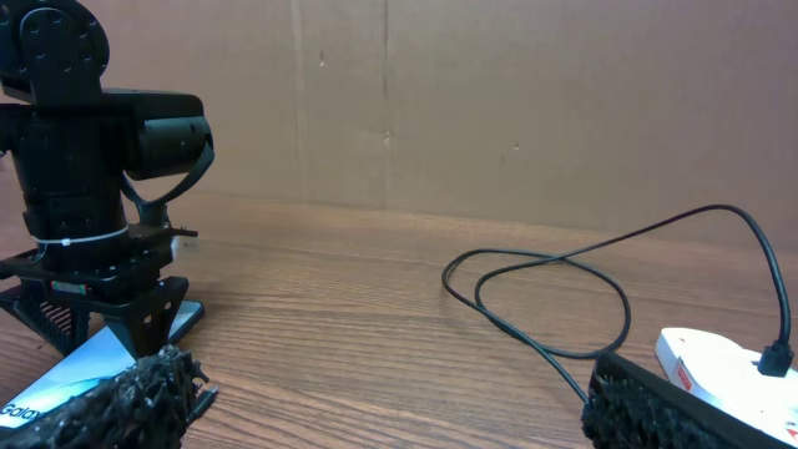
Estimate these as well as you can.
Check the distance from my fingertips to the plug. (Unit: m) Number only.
0.331
